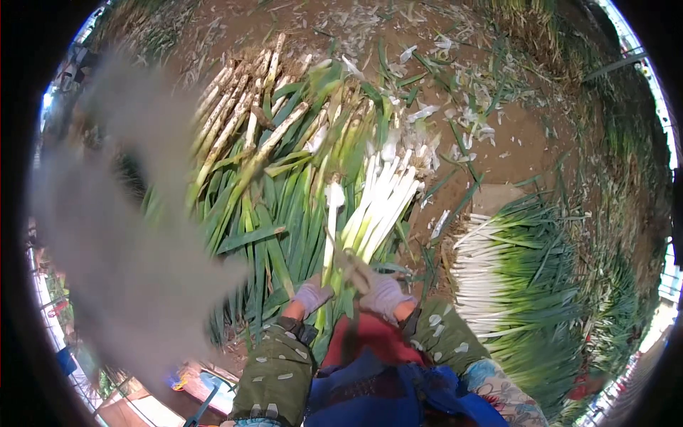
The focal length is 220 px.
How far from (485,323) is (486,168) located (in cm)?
94.2

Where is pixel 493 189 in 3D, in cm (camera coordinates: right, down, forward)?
(88.1, -18.2, 120.5)

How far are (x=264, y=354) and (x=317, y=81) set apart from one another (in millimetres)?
744

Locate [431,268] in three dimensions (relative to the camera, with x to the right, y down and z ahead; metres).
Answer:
(0.439, 0.298, 1.207)

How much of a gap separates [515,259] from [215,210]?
4.711 ft

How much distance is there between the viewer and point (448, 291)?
1.094 m

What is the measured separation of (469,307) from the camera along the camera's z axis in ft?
3.326

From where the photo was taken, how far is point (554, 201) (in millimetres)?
1193

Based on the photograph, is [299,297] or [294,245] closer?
[299,297]

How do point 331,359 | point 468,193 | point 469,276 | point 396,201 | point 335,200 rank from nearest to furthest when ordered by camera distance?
point 331,359 → point 335,200 → point 396,201 → point 469,276 → point 468,193

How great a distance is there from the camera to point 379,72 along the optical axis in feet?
3.579

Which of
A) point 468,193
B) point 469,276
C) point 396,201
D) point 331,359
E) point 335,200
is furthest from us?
point 468,193

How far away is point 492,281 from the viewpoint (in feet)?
3.361

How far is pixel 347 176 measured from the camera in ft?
2.147

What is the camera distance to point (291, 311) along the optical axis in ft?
1.314

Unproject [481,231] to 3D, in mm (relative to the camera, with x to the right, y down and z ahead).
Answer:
(742, 87, 1154)

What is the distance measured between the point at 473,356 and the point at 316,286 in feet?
1.192

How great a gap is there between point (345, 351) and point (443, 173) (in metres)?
1.070

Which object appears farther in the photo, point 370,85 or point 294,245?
point 370,85

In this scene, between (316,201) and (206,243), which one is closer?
(206,243)

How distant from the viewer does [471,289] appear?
3.435ft

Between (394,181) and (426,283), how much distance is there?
31.47 inches

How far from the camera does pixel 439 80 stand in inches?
43.20
